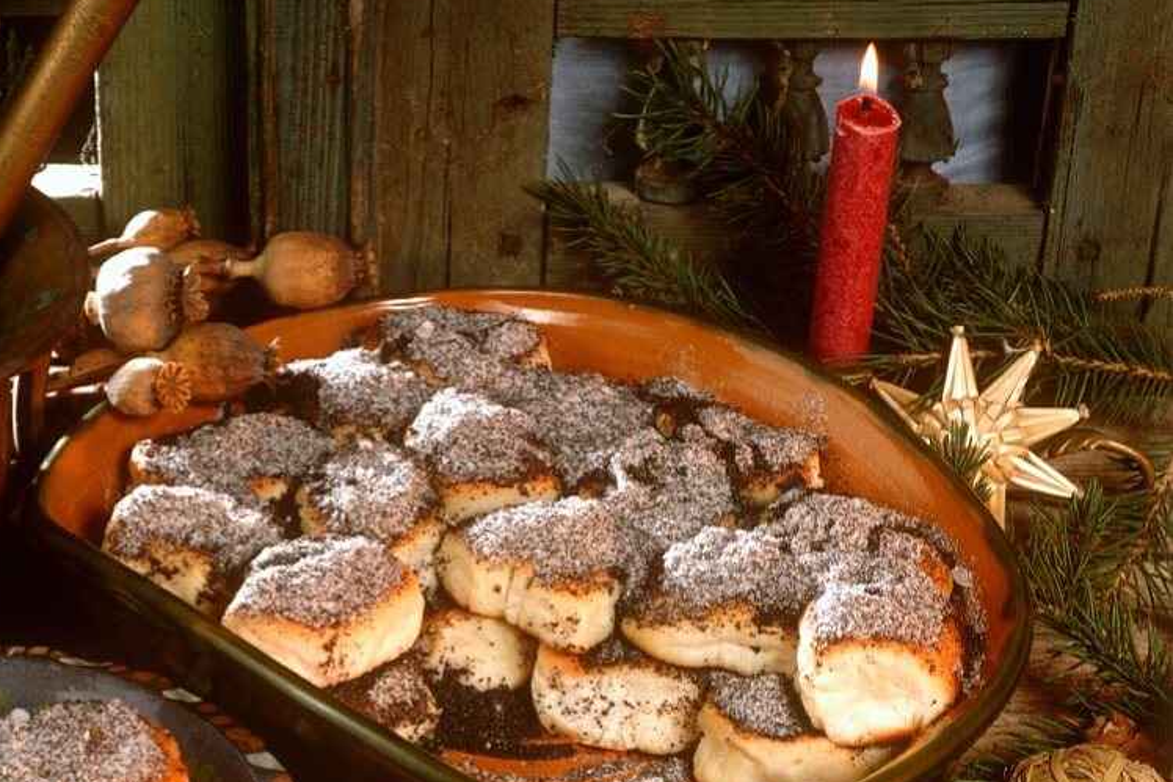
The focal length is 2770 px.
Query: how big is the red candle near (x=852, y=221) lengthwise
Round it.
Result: 13 cm.
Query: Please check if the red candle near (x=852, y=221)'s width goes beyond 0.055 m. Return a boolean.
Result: False
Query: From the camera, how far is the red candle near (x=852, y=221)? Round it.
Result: 111 cm.
